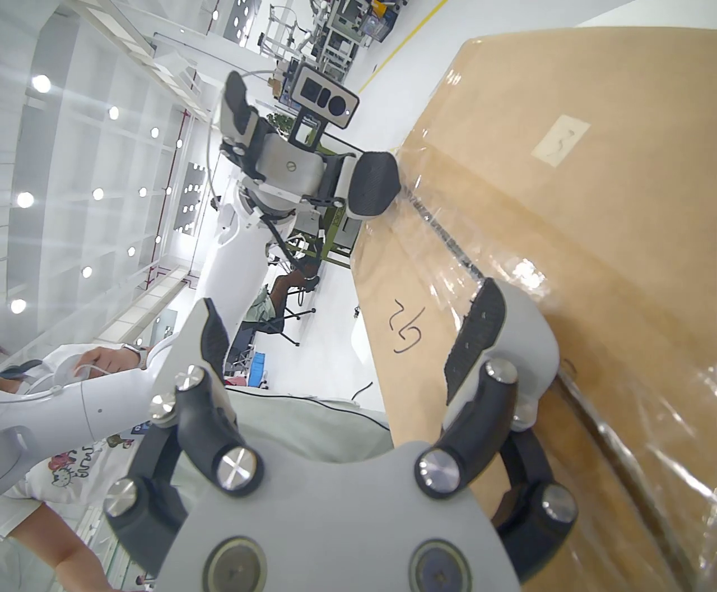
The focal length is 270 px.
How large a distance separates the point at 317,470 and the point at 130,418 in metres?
0.488

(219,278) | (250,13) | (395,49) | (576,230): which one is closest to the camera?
(576,230)

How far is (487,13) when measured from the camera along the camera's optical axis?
1425 millimetres

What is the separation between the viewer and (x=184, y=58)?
16.347 feet

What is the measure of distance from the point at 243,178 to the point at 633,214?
260mm

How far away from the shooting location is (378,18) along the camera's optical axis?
3.109m

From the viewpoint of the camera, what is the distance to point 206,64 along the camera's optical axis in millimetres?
5076

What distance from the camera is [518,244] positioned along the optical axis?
120 mm

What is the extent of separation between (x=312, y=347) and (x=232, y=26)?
6.597 m

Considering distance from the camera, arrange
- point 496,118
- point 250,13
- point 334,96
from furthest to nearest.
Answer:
point 250,13
point 334,96
point 496,118

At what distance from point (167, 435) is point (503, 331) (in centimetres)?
9.9

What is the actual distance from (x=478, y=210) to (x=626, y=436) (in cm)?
11.8

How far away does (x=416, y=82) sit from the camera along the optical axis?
210.7 centimetres

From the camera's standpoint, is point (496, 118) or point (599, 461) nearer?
point (599, 461)

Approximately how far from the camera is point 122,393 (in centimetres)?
38.4

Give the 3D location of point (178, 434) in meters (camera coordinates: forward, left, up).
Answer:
(0.065, 0.043, -0.038)

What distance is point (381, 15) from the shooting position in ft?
10.130

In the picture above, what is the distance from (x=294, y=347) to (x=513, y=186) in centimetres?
345.9

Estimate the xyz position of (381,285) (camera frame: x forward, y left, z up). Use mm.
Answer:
(238, -29, 0)

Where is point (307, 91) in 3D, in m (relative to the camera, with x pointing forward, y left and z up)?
(0.255, 0.040, 0.189)

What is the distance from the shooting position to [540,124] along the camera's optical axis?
122 millimetres

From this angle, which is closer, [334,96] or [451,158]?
[451,158]

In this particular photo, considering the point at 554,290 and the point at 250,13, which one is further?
the point at 250,13
